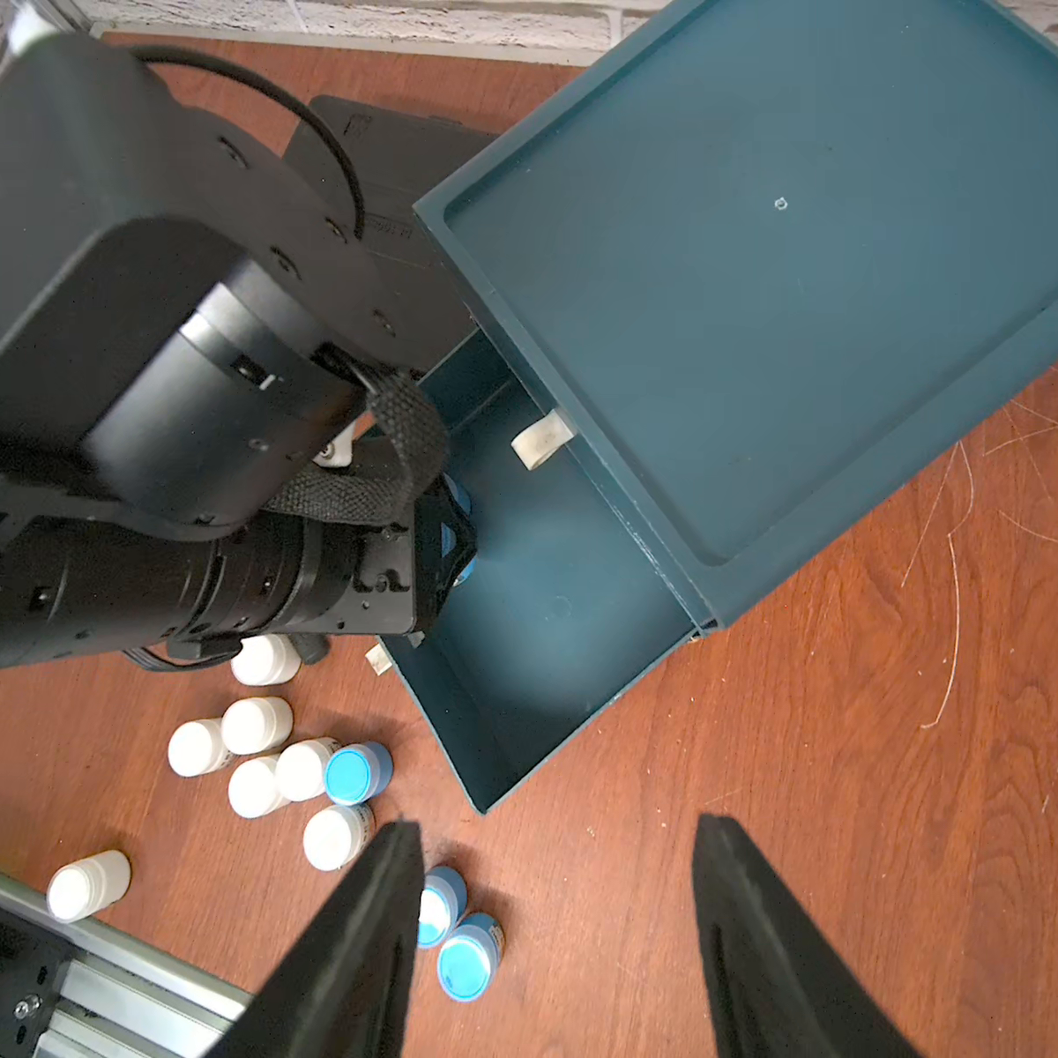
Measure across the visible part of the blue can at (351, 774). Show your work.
True span ≈ 4.1 cm
Edges: (325, 774), (391, 774)
Apparent span = 391 − 325 = 66 px
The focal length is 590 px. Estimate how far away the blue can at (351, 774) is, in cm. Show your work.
Distance = focal length × true span / apparent span = 590 × 4.1 / 66 = 36.7 cm
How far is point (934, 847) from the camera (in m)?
0.350
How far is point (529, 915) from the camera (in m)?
0.376
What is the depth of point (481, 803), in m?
0.276
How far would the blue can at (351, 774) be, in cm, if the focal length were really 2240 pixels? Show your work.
Distance = focal length × true span / apparent span = 2240 × 4.1 / 66 = 139.2 cm
